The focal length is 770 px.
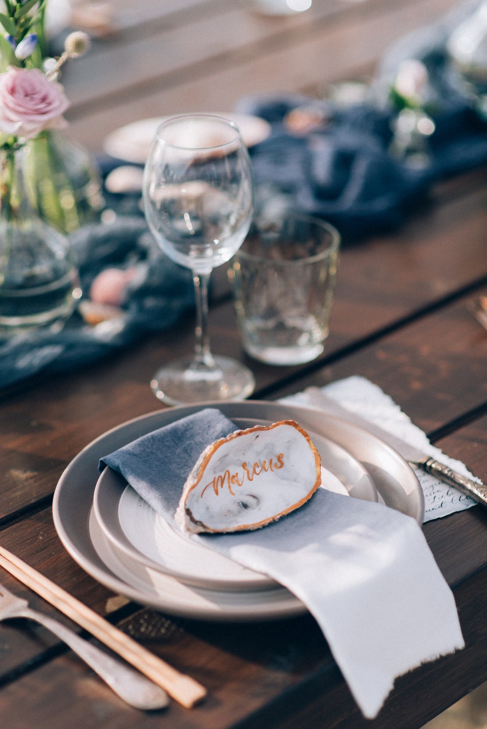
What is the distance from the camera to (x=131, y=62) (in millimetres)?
1675

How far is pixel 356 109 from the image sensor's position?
1.31 meters

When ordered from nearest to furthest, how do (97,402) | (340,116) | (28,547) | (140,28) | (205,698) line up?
1. (205,698)
2. (28,547)
3. (97,402)
4. (340,116)
5. (140,28)

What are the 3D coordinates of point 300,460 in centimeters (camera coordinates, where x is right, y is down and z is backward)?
(4, 7, -56)

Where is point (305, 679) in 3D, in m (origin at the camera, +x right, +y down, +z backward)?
(0.04, 0.19, -0.47)

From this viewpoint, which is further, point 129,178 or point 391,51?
point 391,51

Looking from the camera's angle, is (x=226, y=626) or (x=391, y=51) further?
(x=391, y=51)

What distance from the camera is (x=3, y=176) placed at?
0.80 meters

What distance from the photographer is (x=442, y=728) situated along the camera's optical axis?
1184mm

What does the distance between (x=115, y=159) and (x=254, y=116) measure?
11.4 inches

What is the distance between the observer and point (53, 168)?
1035 mm

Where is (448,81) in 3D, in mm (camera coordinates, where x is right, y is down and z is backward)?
(382, -530, -1440)

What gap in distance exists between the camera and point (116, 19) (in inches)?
75.4

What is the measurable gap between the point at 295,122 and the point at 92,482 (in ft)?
3.00

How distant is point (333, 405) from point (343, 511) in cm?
23

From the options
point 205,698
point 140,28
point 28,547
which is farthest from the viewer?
point 140,28

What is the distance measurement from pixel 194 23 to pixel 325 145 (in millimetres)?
907

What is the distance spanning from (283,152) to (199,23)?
2.79 ft

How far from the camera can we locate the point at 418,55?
1437 mm

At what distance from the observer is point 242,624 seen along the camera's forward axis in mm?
506

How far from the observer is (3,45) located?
737mm

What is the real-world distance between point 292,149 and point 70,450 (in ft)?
2.33

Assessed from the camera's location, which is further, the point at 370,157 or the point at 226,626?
the point at 370,157
